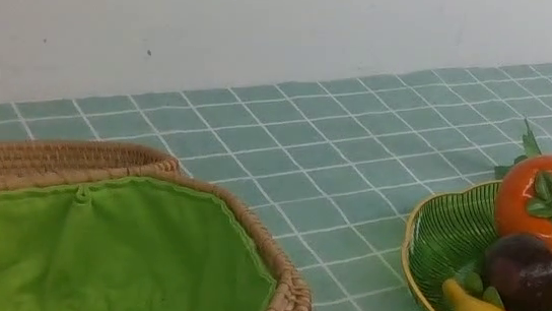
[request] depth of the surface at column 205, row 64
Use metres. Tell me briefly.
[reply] The surface at column 205, row 64 sits 0.911m from the camera.
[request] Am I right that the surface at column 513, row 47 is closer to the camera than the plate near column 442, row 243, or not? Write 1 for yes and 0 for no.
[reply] 0
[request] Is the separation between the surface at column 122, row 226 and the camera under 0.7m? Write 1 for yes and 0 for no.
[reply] 1
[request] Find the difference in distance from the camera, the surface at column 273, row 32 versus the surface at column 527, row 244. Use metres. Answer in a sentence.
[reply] The camera's distance to the surface at column 273, row 32 is greater than its distance to the surface at column 527, row 244 by 0.290m.
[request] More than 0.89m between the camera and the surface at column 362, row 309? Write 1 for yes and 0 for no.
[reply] 0
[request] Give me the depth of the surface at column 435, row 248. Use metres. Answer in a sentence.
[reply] From where the picture was taken, the surface at column 435, row 248 is about 0.716m away.
